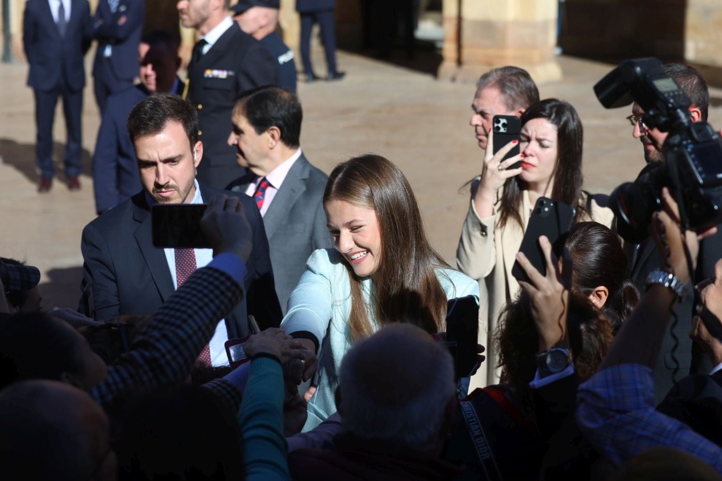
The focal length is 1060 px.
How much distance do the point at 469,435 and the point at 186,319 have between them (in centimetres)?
72

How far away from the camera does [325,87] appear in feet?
47.5

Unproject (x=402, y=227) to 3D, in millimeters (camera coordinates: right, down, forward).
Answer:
(133, -42, 3346)

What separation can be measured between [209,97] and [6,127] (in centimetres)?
691

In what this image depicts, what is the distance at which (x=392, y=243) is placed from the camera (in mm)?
3333

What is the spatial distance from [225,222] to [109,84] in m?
7.37

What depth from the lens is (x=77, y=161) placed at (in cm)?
983

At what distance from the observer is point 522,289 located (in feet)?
9.06

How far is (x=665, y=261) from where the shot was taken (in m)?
2.43

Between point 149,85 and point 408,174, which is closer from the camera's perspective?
point 149,85

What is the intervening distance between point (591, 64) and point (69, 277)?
10560 millimetres

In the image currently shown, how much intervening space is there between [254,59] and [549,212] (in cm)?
395

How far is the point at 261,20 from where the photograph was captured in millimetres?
8022

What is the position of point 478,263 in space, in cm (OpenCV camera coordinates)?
(43, 9, 390)

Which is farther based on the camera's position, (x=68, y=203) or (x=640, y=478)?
(x=68, y=203)

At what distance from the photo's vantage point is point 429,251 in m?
3.42

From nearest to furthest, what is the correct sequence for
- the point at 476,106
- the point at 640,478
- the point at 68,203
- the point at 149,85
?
the point at 640,478
the point at 476,106
the point at 149,85
the point at 68,203

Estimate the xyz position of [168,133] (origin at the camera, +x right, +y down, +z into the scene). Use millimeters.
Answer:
(-715, -396, 3924)

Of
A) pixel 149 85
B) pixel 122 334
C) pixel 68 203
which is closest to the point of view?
pixel 122 334

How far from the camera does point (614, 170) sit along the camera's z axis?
9616 mm

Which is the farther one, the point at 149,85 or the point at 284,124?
the point at 149,85

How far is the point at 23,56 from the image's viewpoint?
17.1 meters

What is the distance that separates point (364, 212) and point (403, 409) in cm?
114
